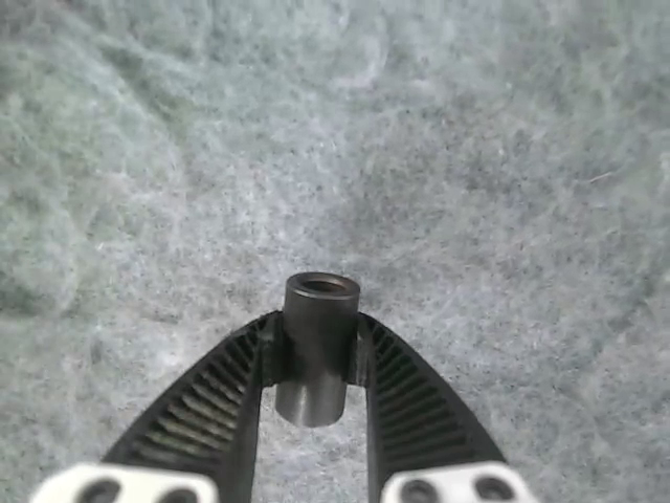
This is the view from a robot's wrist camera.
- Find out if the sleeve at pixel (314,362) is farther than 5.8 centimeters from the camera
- Yep
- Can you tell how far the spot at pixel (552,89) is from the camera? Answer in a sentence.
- Looking through the camera, the spot at pixel (552,89) is about 13.2 centimeters away.
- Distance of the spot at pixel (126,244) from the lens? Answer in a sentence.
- Measured from the camera, the spot at pixel (126,244) is 14.7 centimeters away.
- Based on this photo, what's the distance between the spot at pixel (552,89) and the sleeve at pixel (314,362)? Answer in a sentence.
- distance from the spot at pixel (552,89) to the sleeve at pixel (314,362) is roughly 9.9 centimeters
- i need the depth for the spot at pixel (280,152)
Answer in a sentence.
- The distance between the camera and the spot at pixel (280,152) comes out to 13.9 centimeters.
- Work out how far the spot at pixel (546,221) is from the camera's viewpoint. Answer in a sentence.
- From the lens, the spot at pixel (546,221) is about 14.2 centimeters away.
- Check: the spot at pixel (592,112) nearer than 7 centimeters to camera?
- Nope
